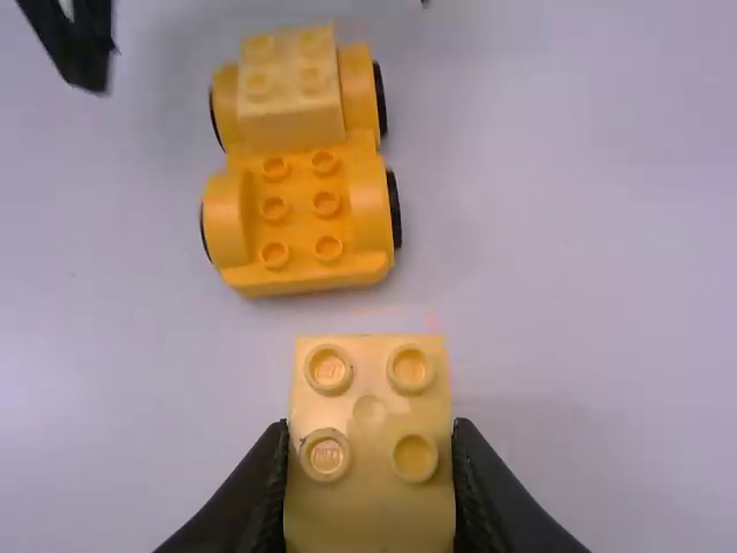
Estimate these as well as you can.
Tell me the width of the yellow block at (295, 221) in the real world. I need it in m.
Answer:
0.05
